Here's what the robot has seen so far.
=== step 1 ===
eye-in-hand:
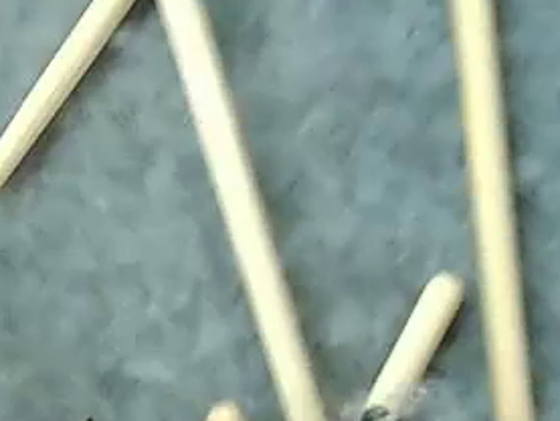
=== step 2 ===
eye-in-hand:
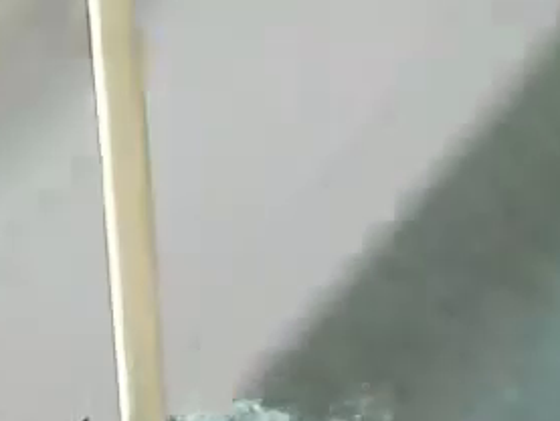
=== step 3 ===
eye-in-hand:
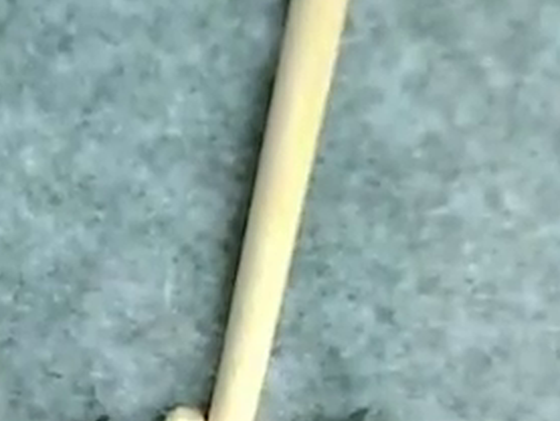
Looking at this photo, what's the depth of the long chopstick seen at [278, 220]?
about 12.3 cm
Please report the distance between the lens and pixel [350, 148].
about 12.8 cm
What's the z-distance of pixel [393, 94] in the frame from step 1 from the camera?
about 14.8 cm
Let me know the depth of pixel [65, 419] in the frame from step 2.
about 46.2 cm
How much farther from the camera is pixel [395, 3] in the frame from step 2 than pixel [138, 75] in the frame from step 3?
39.8 cm
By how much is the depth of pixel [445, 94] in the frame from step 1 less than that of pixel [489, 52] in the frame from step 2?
43.2 cm
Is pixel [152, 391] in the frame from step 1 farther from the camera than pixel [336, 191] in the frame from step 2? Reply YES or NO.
NO
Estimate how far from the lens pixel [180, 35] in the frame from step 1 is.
about 14.6 cm
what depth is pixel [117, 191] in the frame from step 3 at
about 13.0 cm
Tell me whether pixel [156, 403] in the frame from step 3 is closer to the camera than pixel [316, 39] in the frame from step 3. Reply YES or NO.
NO
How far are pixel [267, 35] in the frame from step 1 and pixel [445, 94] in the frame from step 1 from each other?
about 2.9 cm
